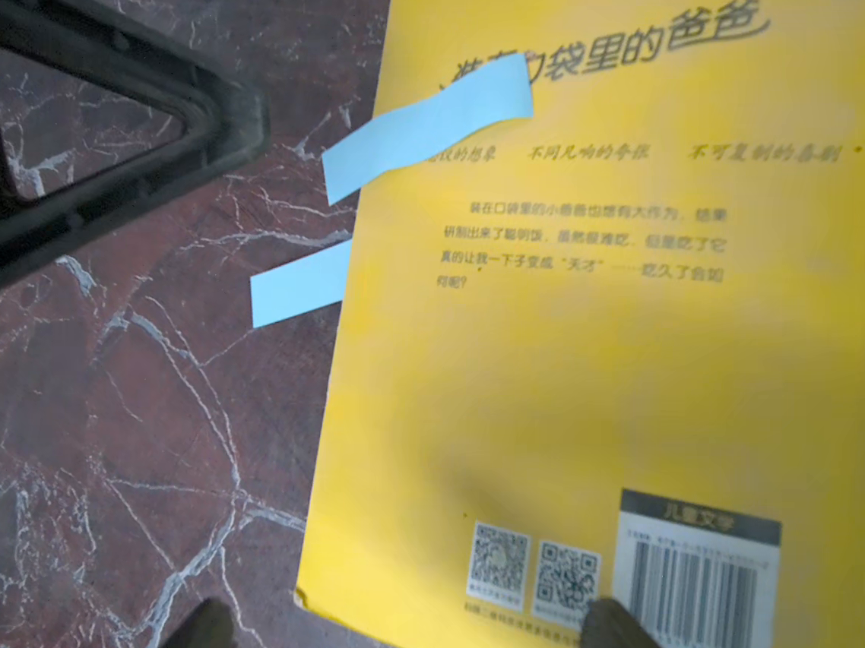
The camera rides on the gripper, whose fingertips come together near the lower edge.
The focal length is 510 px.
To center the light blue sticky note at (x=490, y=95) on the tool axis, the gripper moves 2.5 cm to the right and 7.8 cm up.
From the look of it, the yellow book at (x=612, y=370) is 13.3 cm from the camera.
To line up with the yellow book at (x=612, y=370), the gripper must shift right.
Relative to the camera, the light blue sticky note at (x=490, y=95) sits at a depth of 15.6 cm.
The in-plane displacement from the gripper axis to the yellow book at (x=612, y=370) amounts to 5.3 cm to the right and 2.0 cm up.
